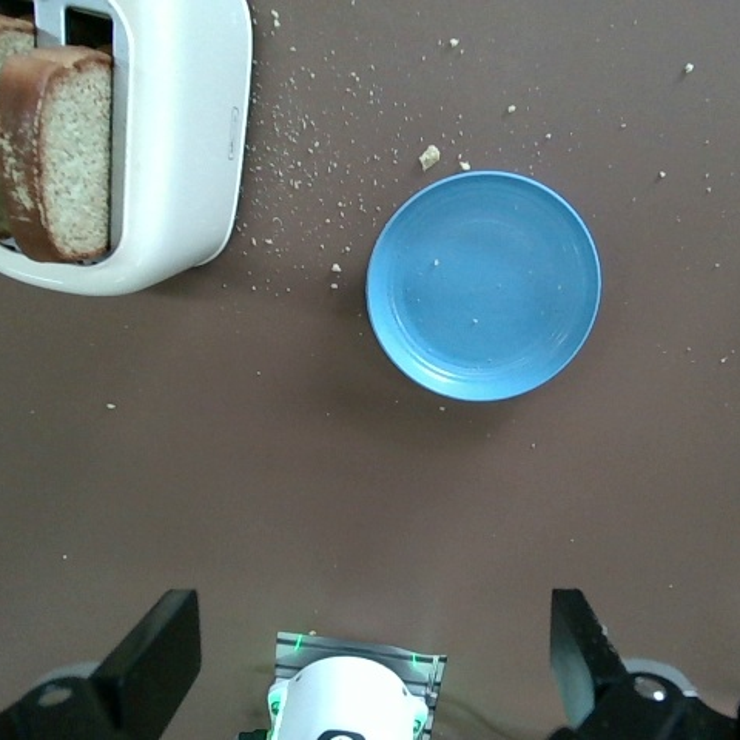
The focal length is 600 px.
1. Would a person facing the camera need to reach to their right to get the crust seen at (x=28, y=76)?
yes
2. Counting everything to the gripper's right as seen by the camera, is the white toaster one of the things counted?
no
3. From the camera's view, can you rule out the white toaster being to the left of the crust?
yes
